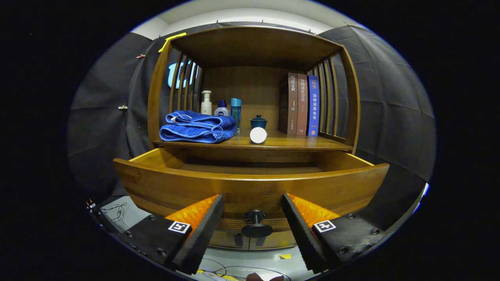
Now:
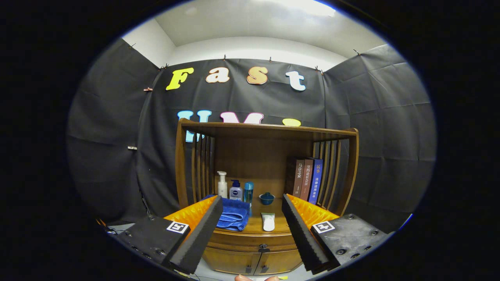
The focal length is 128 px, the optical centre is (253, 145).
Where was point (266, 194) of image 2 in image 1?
[258, 117]
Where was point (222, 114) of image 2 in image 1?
hidden
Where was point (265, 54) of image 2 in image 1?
[257, 18]
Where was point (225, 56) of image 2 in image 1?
[217, 21]
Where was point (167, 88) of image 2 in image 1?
[159, 51]
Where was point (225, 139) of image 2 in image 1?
[213, 70]
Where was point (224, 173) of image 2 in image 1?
[208, 91]
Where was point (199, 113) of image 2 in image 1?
hidden
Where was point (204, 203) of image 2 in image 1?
on the gripper
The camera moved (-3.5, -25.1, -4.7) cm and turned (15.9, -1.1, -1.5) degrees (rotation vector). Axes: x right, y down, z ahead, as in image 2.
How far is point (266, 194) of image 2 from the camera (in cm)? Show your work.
In image 1: (258, 117)
Lens distortion: too large to triangulate
Depth ≈ 55.8 cm
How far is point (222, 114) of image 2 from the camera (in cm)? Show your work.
In image 1: hidden, so can't triangulate
Depth ≈ 103.2 cm
